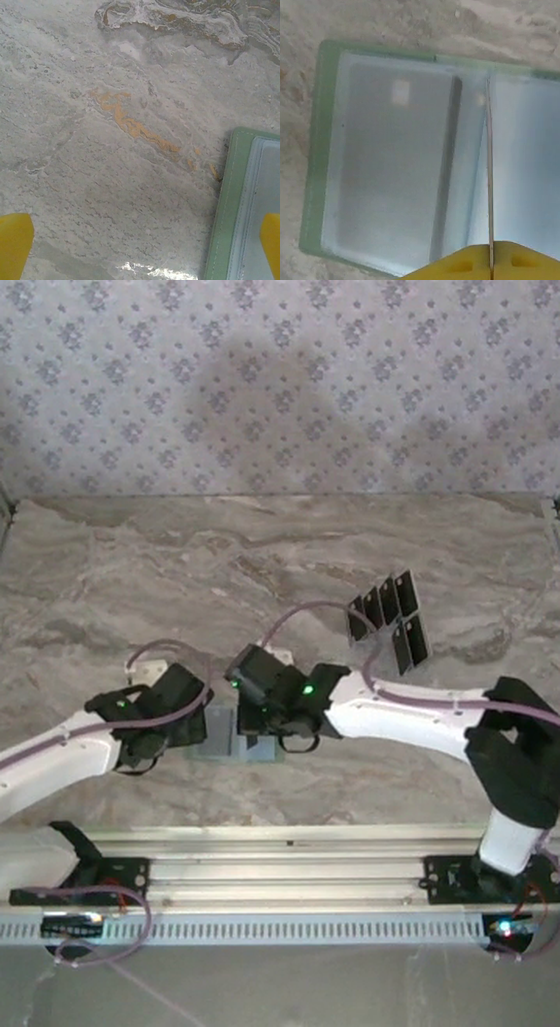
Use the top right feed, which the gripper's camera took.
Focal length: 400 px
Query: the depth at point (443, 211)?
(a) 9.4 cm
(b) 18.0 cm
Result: b
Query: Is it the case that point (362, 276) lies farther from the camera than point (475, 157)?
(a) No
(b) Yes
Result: b
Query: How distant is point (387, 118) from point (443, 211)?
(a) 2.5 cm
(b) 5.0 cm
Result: b
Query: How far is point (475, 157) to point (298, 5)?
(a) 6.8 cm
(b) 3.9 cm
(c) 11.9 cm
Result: c
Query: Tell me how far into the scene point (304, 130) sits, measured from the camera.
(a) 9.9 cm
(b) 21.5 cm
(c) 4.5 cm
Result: b
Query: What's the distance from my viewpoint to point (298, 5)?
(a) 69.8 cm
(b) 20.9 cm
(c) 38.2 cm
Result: b
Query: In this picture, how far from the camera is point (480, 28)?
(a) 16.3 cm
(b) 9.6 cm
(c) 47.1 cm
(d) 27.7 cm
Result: a
